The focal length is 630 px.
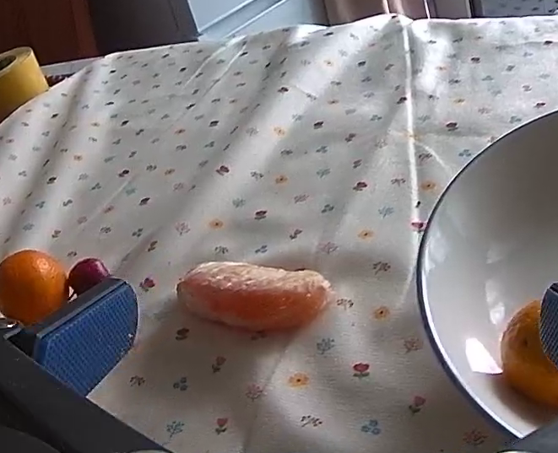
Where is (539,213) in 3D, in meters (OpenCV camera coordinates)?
(0.117, -0.004, 0.266)

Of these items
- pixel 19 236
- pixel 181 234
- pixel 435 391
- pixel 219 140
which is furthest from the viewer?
pixel 219 140

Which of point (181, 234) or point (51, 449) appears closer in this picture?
point (51, 449)

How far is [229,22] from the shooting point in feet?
3.63

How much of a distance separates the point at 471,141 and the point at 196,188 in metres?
0.16

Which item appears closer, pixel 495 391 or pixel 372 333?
pixel 495 391

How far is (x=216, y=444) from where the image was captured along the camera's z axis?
9.52 inches

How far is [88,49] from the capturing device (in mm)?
1069

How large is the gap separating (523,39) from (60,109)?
0.40 metres

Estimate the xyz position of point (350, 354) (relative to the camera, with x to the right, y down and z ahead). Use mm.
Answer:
(29, 54, 259)

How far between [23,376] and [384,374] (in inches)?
7.46

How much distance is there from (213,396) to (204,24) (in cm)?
91.8

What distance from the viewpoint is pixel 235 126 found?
0.43m

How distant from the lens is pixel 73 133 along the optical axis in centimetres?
48.4

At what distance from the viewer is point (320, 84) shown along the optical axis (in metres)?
0.44

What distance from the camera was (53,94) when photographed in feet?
1.84

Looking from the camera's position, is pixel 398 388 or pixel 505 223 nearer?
pixel 398 388

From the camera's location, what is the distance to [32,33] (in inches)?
43.05

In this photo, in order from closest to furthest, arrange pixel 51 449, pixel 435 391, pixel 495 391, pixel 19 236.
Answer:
pixel 51 449, pixel 495 391, pixel 435 391, pixel 19 236

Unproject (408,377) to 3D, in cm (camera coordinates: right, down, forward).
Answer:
(5.0, 6.1, 24.2)

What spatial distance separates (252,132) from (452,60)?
155mm

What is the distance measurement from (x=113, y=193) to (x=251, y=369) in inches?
7.64

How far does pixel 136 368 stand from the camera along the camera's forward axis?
28.8cm
